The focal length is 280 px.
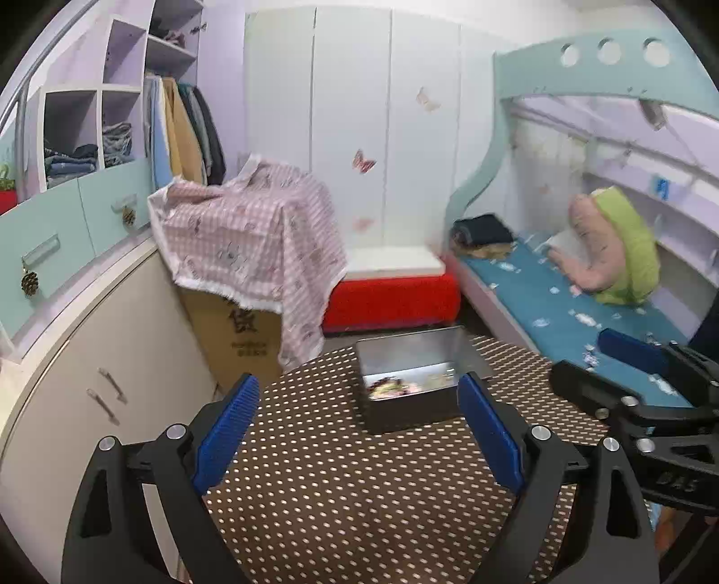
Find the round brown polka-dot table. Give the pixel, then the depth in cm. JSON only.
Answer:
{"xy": [342, 485], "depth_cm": 23.8}

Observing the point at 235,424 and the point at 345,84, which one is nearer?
the point at 235,424

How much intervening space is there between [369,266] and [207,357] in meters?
0.875

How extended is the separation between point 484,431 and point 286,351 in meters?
0.777

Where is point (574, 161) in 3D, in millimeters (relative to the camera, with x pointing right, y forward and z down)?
(1523, 1357, -998)

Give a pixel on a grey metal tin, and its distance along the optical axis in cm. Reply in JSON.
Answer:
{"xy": [411, 400], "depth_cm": 26.5}

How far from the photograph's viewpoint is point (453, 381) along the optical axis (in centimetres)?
35.6

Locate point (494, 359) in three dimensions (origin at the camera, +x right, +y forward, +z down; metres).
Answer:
(0.206, 0.389, 0.090)

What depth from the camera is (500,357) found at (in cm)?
39.2

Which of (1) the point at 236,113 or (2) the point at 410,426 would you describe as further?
(1) the point at 236,113

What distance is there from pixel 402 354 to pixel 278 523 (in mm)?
256

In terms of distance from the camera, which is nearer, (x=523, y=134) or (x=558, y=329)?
(x=558, y=329)

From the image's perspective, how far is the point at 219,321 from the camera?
918 millimetres

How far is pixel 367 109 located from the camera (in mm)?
1196

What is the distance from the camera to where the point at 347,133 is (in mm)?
1258

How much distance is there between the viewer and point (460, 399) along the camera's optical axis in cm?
11.0

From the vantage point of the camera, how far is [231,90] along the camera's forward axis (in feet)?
3.197

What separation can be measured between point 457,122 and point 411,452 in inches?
62.92

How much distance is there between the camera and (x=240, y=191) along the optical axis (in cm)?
107.3
